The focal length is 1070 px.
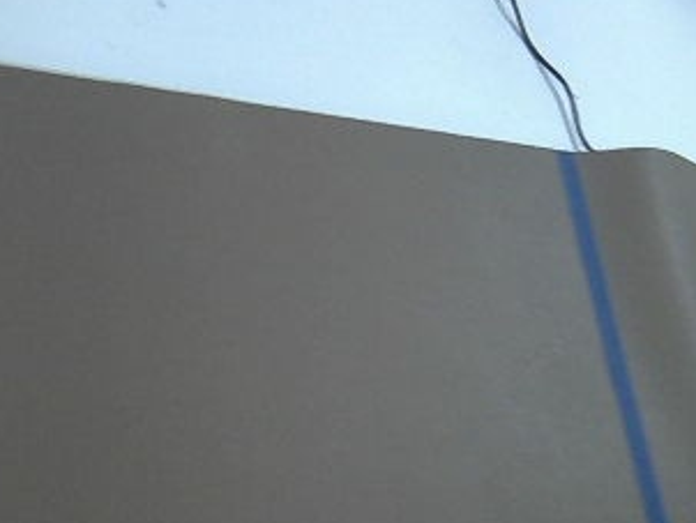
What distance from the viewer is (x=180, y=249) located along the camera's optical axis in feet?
1.522

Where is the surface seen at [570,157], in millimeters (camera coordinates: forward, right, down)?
(498, 102, -47)

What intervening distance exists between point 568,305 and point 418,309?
0.214 ft

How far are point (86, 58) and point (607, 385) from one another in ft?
0.972

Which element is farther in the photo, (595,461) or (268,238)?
(268,238)

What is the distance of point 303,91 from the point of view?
0.540 m

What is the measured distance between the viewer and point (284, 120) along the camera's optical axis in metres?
0.512

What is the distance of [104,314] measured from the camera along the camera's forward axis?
43.7 cm

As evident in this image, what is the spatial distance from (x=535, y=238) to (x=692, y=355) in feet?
0.280

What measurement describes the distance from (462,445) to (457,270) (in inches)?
3.16

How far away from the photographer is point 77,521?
1.285 ft

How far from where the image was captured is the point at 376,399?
1.498 feet

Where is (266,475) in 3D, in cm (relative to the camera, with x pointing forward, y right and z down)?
(42.7, -3.3, 8.6)

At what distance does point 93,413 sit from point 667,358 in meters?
0.238

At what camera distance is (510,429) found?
444 millimetres

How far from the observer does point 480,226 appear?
48.5 centimetres

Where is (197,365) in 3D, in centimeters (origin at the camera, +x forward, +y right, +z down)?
(44.0, -6.2, 4.3)

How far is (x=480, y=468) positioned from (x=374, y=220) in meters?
0.125

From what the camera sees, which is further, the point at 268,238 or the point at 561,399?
the point at 268,238

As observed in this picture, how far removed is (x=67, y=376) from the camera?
1.371ft
